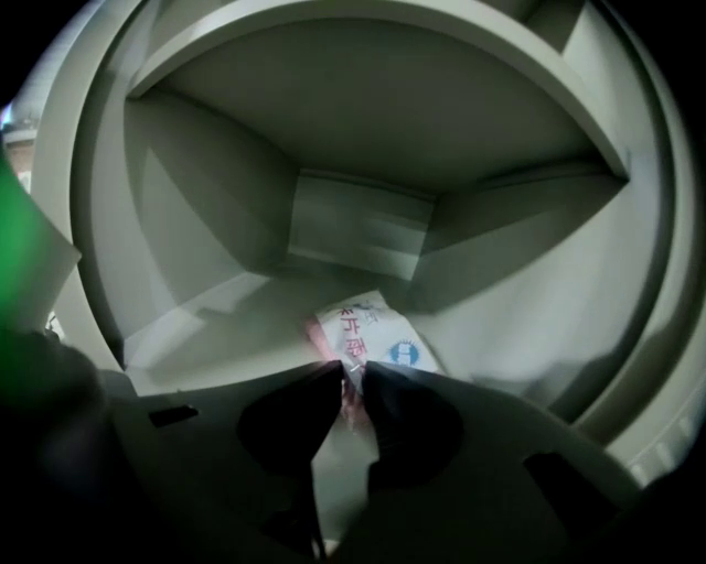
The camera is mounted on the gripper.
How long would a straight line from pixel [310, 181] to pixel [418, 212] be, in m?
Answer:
0.260 m
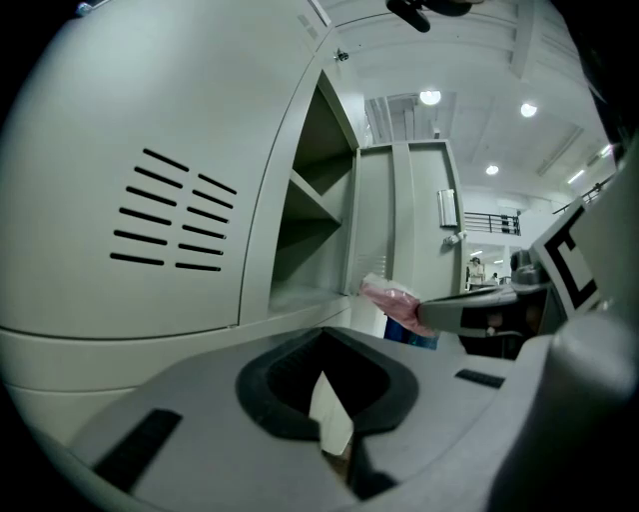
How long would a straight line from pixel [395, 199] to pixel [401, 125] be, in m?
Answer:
4.244 m
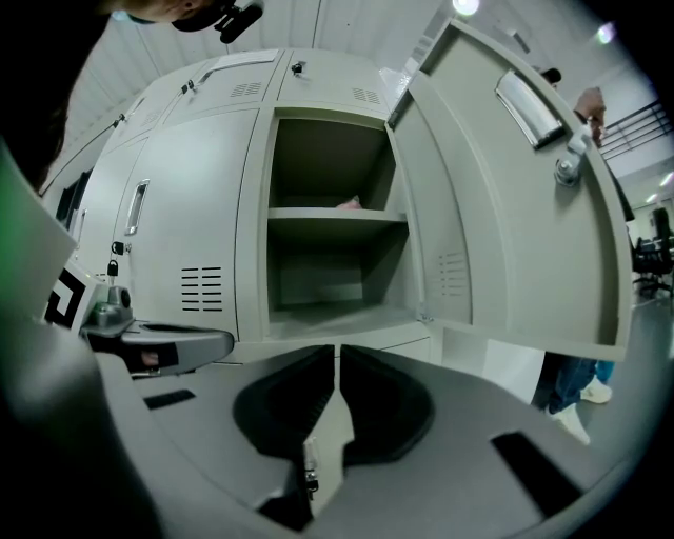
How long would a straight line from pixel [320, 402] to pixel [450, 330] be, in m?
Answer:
0.263 m
